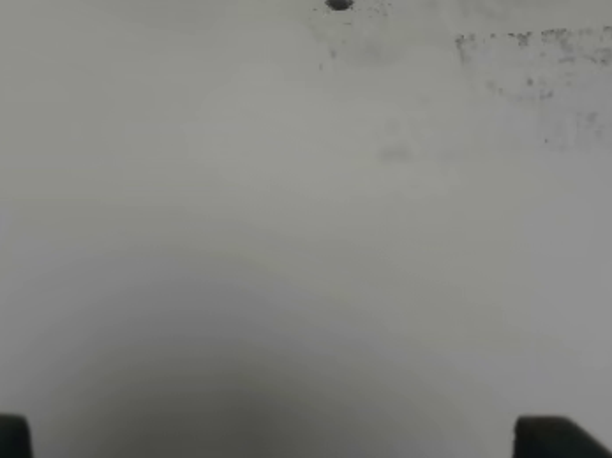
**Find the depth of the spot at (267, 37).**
431 mm

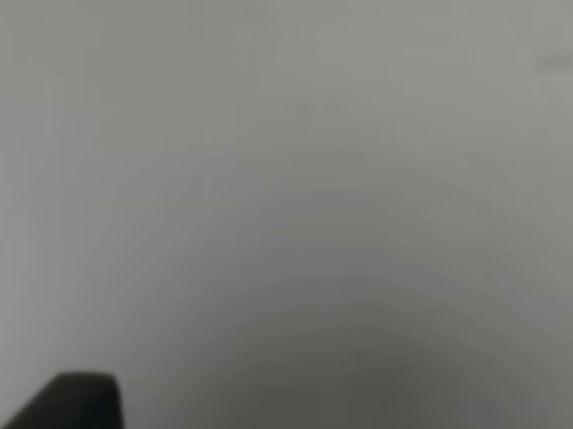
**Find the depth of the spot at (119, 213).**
376 mm

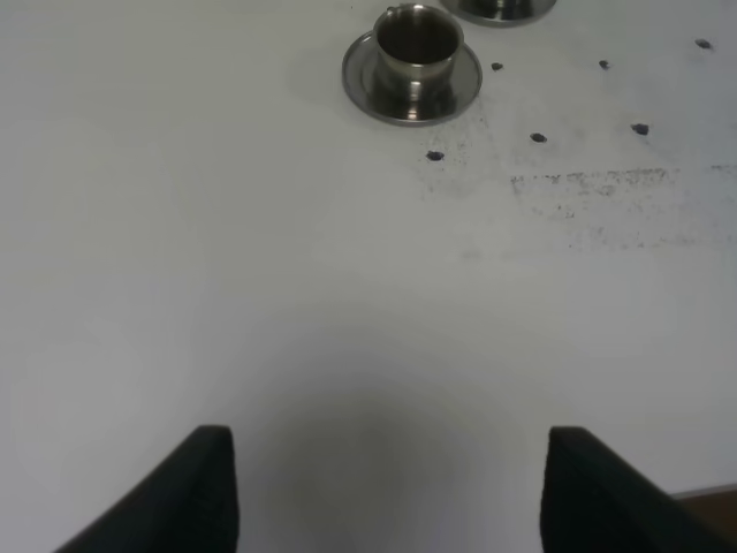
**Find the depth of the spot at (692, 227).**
427 mm

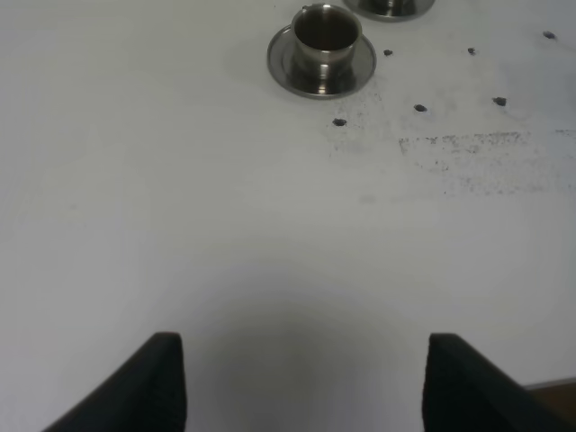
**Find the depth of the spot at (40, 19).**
491 mm

